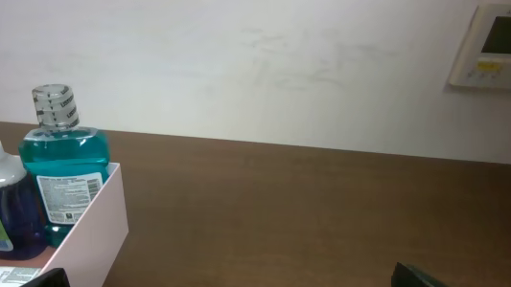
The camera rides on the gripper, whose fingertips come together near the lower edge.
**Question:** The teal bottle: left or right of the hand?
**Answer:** Left.

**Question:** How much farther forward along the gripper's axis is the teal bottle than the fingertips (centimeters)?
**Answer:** 18.8 cm.

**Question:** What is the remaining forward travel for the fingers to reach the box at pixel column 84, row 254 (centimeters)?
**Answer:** 13.2 cm.

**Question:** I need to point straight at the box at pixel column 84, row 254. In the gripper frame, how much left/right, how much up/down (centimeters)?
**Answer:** Left: 11.2 cm / down: 9.9 cm.

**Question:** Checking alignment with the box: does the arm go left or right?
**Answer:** Left.

